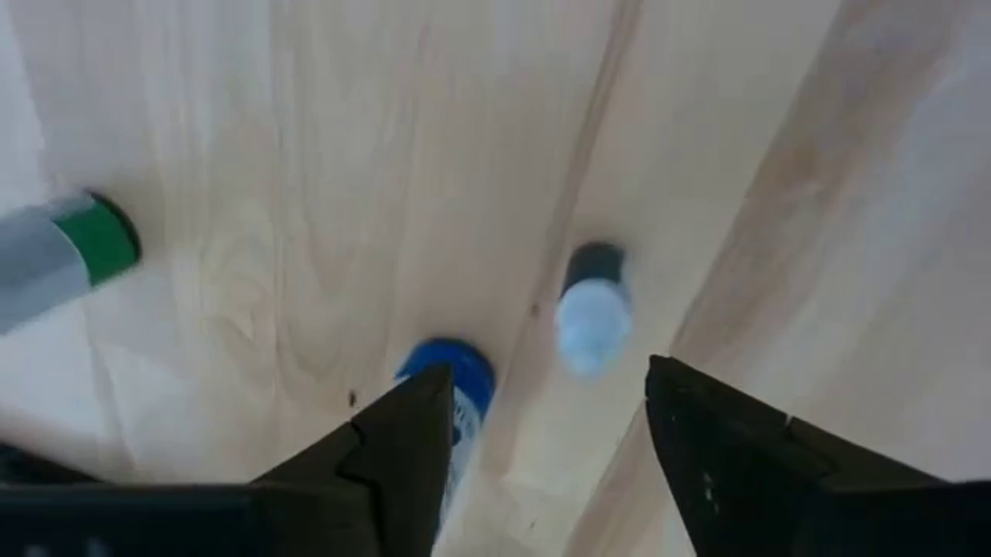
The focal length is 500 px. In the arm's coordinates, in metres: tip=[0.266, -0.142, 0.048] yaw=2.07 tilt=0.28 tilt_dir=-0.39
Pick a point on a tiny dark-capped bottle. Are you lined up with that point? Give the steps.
Tiny dark-capped bottle: pixel (590, 307)
Going straight down, the gripper lands at: (565, 285)
Error right in the image ≈ 0.008 m
Error up in the image ≈ -0.002 m
Image right, in the arm's axes = (cos(yaw), sin(yaw)) = (cos(2.07), sin(2.07)) = (-0.479, 0.878)
Image up, in the arm's axes = (-sin(yaw), cos(yaw)) = (-0.878, -0.479)
Move = error right × image right + error up × image up = 0.008 × (-0.479, 0.878) + (-0.002) × (-0.878, -0.479) = (-0.002, 0.008) m
Target = tip + move = (0.266, -0.142) + (-0.002, 0.008) = (0.264, -0.134) m
Length of the move = √((-0.002)² + 0.008²) = 0.008 m
Lined up (within 0.02 m)? 0.008 < 0.02, so yes
